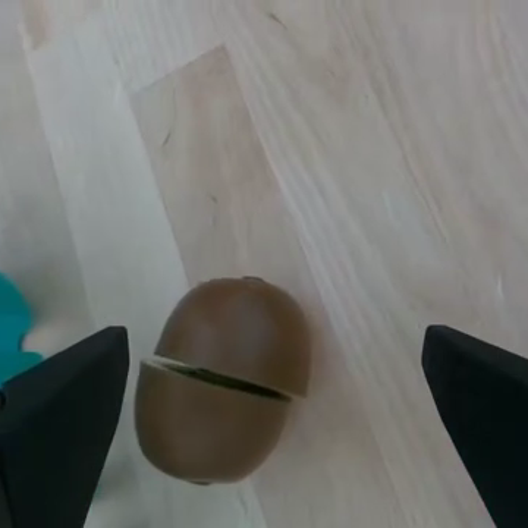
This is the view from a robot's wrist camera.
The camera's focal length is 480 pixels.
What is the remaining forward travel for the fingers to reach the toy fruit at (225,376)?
0.018 m
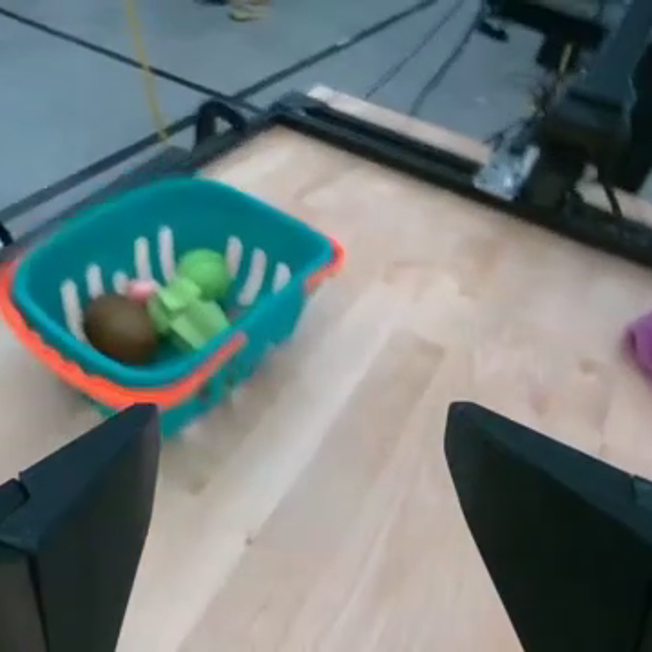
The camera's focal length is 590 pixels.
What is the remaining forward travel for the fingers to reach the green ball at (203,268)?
0.390 m
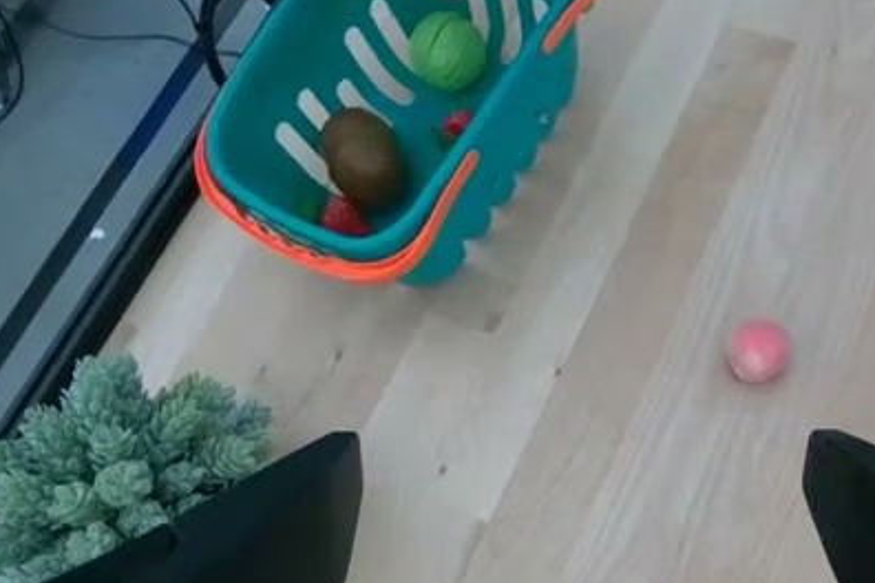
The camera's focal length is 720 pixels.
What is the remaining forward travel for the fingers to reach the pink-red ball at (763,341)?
0.248 m
